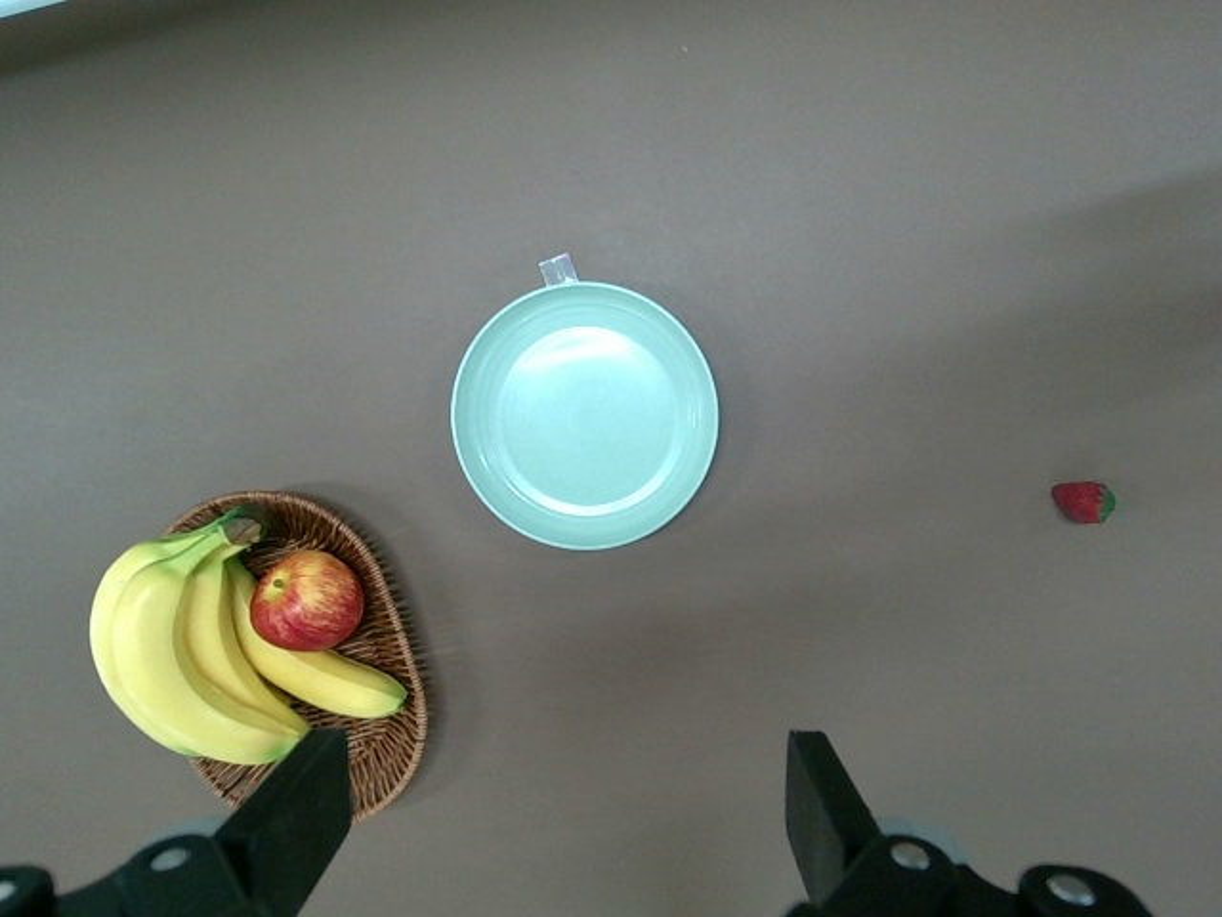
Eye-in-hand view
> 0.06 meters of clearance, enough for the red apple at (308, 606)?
Nope
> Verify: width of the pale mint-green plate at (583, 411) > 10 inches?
Nope
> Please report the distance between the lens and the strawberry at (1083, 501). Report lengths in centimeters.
53.4 centimeters
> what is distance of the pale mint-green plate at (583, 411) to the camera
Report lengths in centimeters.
56.6 centimeters
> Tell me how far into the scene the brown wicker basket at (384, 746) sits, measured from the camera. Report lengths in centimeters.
59.9 centimeters
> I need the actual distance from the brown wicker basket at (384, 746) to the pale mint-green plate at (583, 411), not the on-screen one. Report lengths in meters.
0.316 meters
